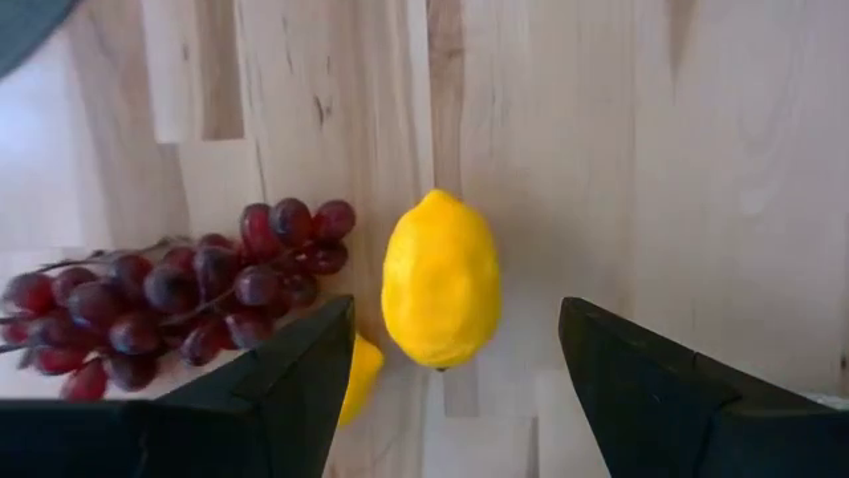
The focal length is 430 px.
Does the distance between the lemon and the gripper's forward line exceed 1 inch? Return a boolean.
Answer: false
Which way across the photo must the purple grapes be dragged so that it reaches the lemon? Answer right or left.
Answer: right
